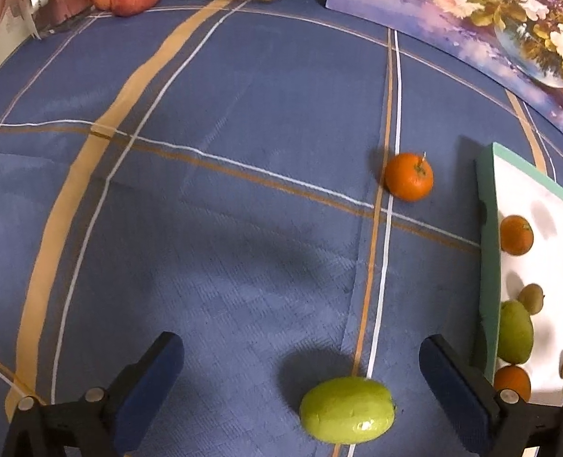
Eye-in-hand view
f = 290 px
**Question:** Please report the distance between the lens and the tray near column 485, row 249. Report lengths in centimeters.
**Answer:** 17.7 cm

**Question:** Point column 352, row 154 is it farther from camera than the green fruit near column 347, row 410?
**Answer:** yes

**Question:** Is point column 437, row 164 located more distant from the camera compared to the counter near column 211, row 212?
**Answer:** yes

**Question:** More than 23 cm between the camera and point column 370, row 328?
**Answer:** no

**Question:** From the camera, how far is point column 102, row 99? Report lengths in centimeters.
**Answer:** 20.3 cm

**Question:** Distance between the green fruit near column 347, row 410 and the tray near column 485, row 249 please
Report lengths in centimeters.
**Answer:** 15.9 cm

